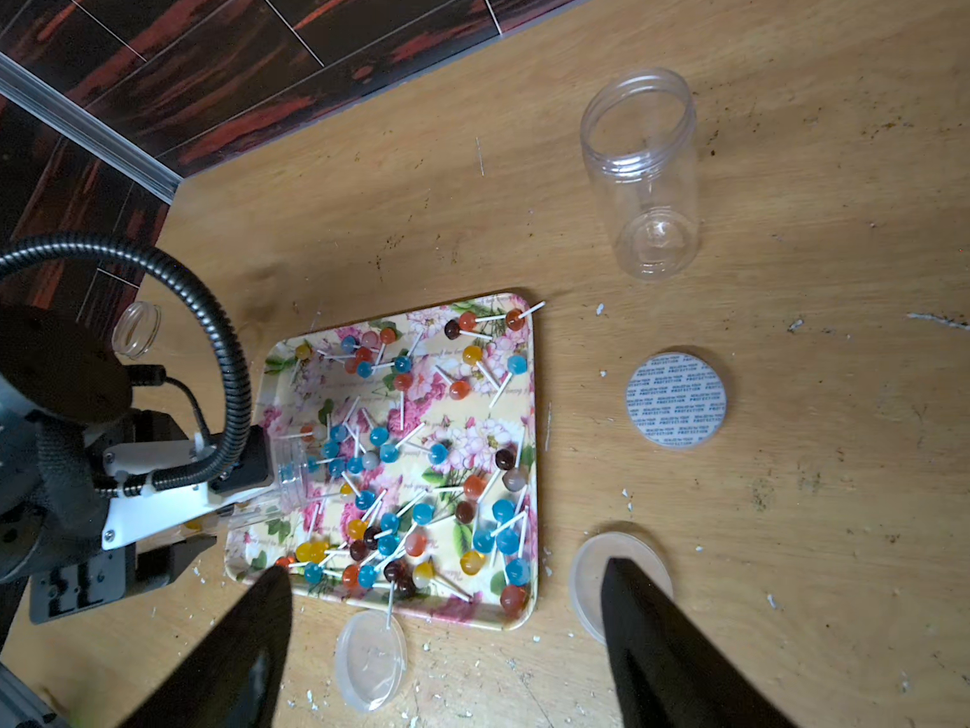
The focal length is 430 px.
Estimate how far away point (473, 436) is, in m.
0.32
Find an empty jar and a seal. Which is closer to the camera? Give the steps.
Empty jar: at (643, 188), depth ≈ 21.6 cm
Seal: at (676, 399), depth ≈ 25.3 cm
Compare the depths: 21.6 < 25.3
Closer: empty jar
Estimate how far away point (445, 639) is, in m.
0.28
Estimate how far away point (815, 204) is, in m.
0.26
